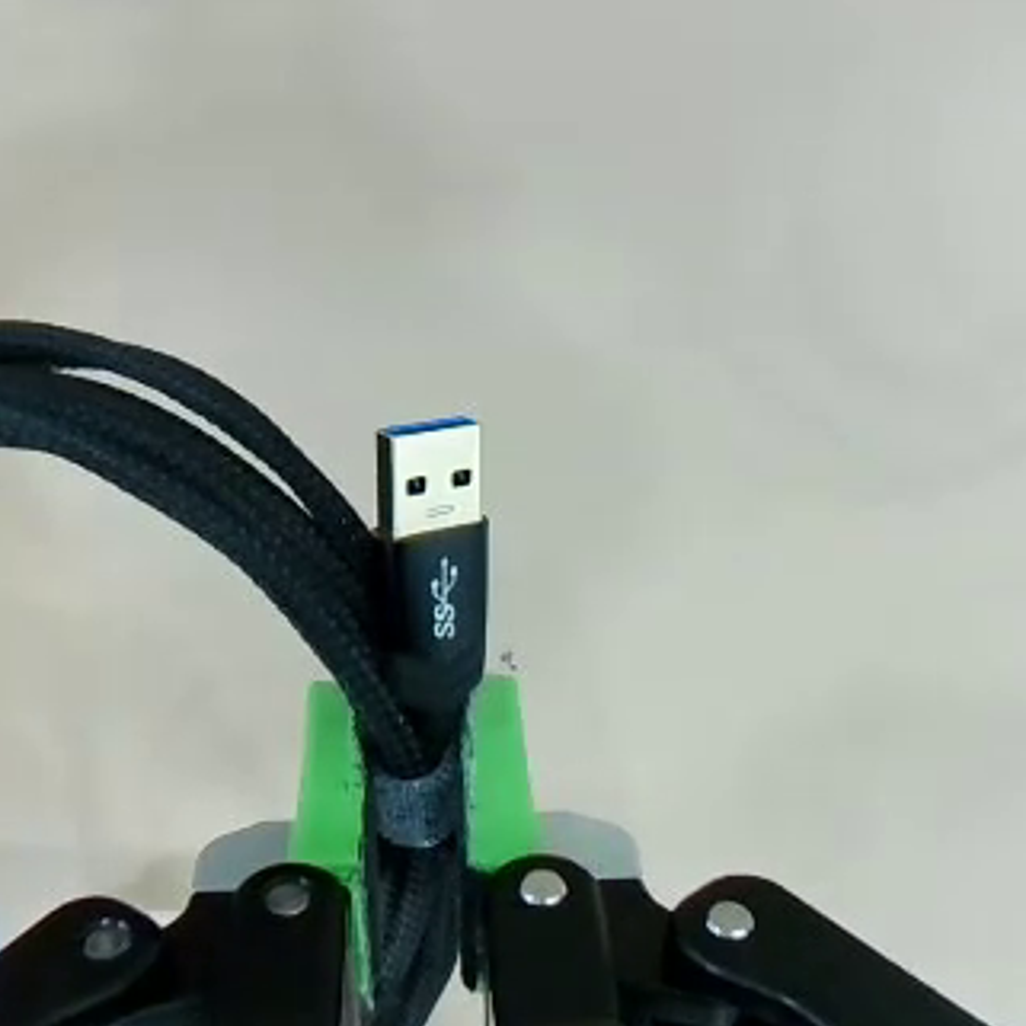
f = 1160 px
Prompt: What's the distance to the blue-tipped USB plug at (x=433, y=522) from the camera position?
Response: Roughly 13.0 centimetres.

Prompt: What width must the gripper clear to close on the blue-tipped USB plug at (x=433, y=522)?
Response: Approximately 1.2 centimetres.

